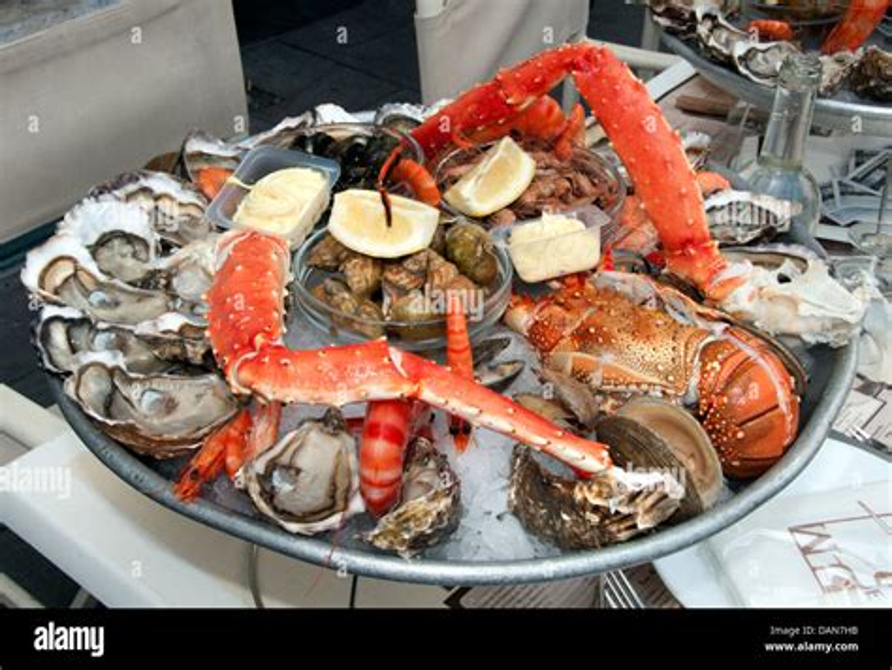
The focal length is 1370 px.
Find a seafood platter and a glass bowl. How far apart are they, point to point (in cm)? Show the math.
Seafood platter: pixel (452, 332), depth ≈ 80.4 cm
Glass bowl: pixel (386, 326), depth ≈ 84.3 cm
Difference in the image plane ≈ 4.1 cm
Depth difference = 84.3 - 80.4 = 3.9 cm
Straight-line distance = sqrt(difference in the image plane^2 + depth difference^2) = sqrt(4.1^2 + 3.9^2) = 5.7 cm
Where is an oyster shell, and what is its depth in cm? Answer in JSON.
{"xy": [151, 405], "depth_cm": 79.1}
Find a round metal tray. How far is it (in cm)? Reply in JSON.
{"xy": [475, 574], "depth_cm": 72.8}
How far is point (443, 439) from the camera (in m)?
0.815
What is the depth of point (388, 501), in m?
0.759
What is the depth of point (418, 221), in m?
0.892
